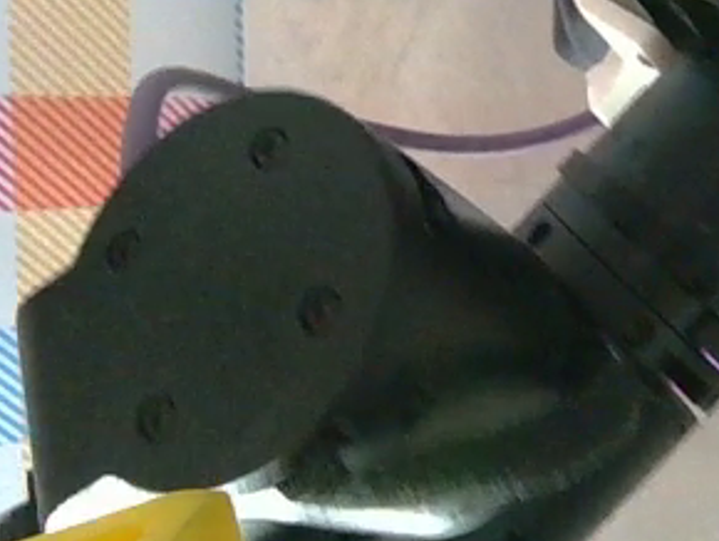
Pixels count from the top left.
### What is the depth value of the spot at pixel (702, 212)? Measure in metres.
0.171 m

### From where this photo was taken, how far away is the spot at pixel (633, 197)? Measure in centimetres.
17.9 cm

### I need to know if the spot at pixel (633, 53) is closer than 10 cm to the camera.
No

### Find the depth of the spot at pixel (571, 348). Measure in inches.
6.2 in

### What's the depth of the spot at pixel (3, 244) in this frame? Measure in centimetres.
77.7 cm

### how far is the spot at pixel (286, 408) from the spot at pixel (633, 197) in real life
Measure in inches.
3.5 in

